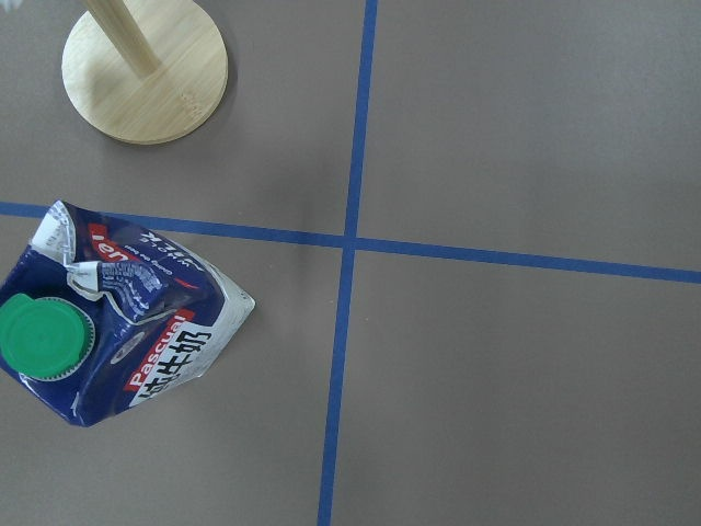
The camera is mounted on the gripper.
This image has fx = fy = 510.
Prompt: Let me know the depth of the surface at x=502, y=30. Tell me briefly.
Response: Along the camera's viewing axis, the surface at x=502, y=30 is 17.1in out.

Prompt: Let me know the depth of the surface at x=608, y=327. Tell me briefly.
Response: Along the camera's viewing axis, the surface at x=608, y=327 is 16.3in out.

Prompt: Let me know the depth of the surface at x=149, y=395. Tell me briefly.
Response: Along the camera's viewing axis, the surface at x=149, y=395 is 10.3in out.

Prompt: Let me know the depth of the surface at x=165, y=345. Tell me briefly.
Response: Along the camera's viewing axis, the surface at x=165, y=345 is 9.8in out.

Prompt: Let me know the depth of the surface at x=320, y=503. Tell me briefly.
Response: Along the camera's viewing axis, the surface at x=320, y=503 is 15.2in out.

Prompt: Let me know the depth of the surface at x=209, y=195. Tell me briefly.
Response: Along the camera's viewing axis, the surface at x=209, y=195 is 15.8in out.

